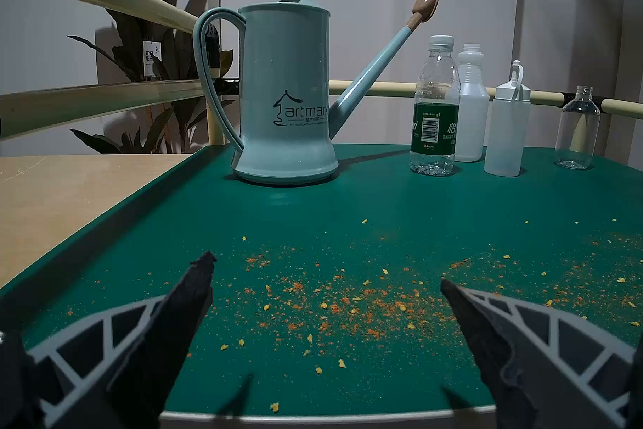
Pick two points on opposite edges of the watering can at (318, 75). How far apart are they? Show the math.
Real size ≈ 20.2 cm
Edges: (314, 2), (324, 178)
Size in pixels = √((324 − 314)² + (178 − 2)²) = 176 px
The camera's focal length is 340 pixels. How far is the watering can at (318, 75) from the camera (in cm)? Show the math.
Depth = focal length × real size ÷ size in pixels = 340 × 20.2 ÷ 176 = 39.0 cm
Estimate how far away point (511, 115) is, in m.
0.46
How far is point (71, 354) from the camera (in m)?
0.06
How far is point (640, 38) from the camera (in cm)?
152.6
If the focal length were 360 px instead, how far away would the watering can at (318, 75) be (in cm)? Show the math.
Depth = focal length × real size ÷ size in pixels = 360 × 20.2 ÷ 176 = 41.3 cm
